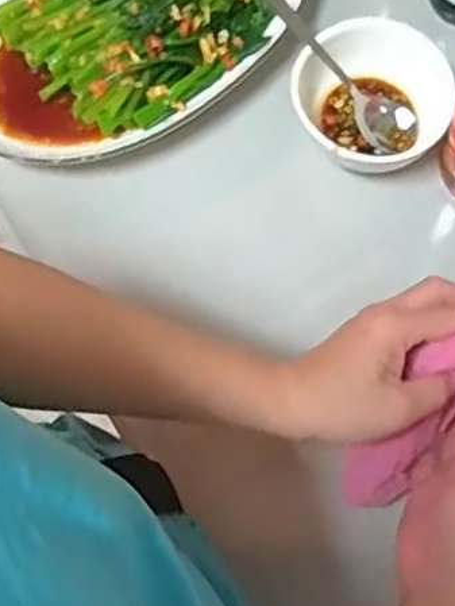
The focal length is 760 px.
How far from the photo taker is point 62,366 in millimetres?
386

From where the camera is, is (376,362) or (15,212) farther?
(15,212)

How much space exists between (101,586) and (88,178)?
36.7 centimetres

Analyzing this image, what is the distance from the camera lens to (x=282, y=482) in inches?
19.89

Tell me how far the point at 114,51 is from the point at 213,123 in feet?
0.279

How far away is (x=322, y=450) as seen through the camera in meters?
0.508

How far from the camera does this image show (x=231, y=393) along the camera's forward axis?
39.2cm

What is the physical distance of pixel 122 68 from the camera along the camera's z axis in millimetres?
552

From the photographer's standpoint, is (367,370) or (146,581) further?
(367,370)

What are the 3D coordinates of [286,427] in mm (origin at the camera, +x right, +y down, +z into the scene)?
(32, 65, 396)

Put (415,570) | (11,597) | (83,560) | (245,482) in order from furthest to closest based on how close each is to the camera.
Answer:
(245,482) > (415,570) > (83,560) > (11,597)

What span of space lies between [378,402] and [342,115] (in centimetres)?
25.3

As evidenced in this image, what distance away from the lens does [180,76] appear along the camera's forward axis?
564 millimetres

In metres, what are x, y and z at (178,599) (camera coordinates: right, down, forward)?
(-0.018, 0.112, 0.291)

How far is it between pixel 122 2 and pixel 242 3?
0.088 meters

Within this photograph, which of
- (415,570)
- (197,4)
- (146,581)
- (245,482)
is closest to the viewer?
(146,581)

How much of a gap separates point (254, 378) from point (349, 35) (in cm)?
27.9

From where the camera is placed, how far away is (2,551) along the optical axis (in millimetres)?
226

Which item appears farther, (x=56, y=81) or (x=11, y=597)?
(x=56, y=81)

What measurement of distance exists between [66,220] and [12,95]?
4.08 inches

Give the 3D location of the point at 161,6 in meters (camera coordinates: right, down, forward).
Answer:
(-0.046, -0.214, 0.561)

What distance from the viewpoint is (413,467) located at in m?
0.452

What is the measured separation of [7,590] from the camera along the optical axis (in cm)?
22.3
